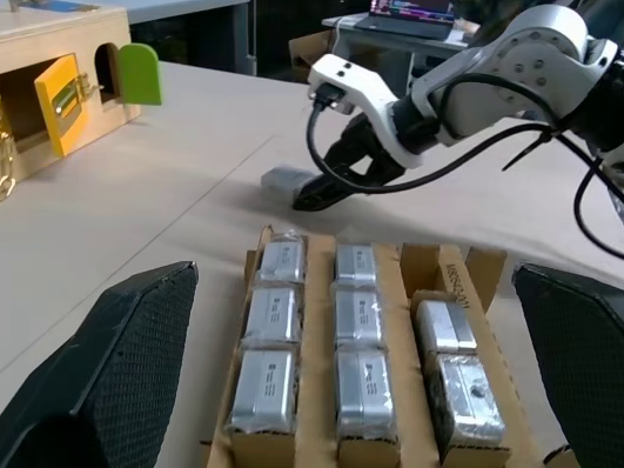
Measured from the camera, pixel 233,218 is 418 millimetres away.
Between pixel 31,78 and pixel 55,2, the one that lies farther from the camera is pixel 55,2.
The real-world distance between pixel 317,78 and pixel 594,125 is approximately 195 millimetres.
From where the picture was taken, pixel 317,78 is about 358 millimetres away.
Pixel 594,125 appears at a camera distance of 302 millimetres.
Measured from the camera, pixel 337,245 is 301 millimetres away.
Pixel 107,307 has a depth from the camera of 72 millimetres.
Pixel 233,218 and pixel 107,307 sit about 349 millimetres from each other.
